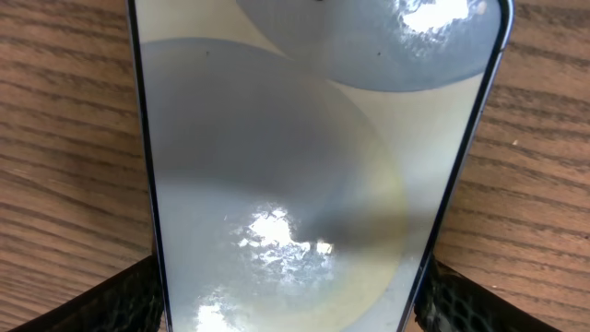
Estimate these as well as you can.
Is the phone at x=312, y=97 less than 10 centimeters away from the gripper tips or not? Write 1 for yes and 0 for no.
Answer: 1
